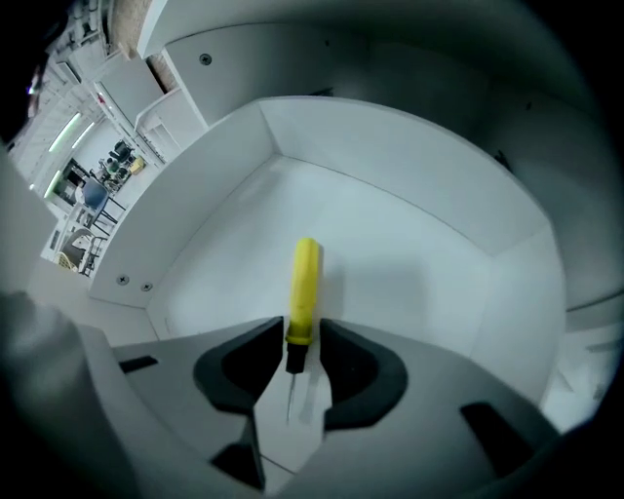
Measured point to point, the open white drawer at [409, 243] and the yellow-handled screwdriver at [305, 282] are 4 inches apart.
The nearer to the camera, of the yellow-handled screwdriver at [305, 282] and the spot at pixel [218, 248], is the yellow-handled screwdriver at [305, 282].
The open white drawer at [409, 243] is at a depth of 4 inches.
Looking at the spot at pixel [223, 164] and the spot at pixel [441, 209], the one further back is the spot at pixel [223, 164].
The spot at pixel [231, 169] lies at roughly 5 inches from the camera.
Seen from the camera, of the spot at pixel [193, 271] and the spot at pixel [347, 321] the further one is the spot at pixel [193, 271].
